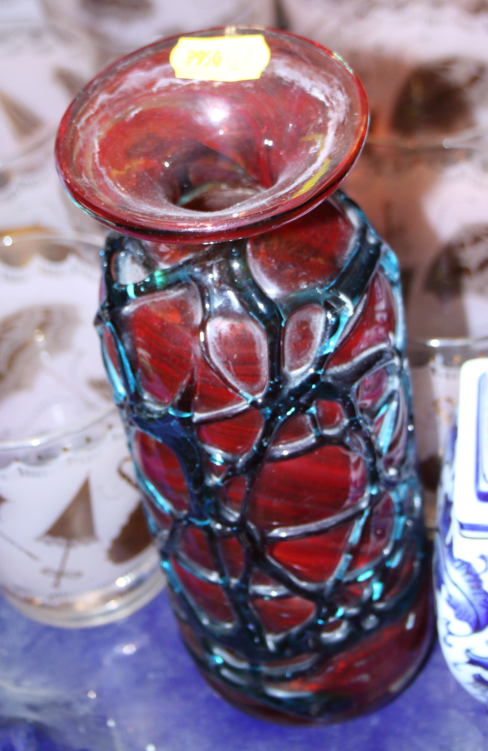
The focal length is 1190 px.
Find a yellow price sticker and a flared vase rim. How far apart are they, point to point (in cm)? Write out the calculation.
Yellow price sticker: at (221, 58), depth ≈ 26.2 cm
Flared vase rim: at (210, 219), depth ≈ 22.9 cm
Offset across the image ≈ 4.0 cm
Depth offset = 26.2 - 22.9 = 3.3 cm
Distance = √(offset across the image² + depth offset²) = √(4.0² + 3.3²) = 5.2 cm
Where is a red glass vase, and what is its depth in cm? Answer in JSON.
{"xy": [261, 369], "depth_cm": 24.4}
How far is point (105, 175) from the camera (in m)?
0.243
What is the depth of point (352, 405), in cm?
25.5
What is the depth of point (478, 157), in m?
0.364
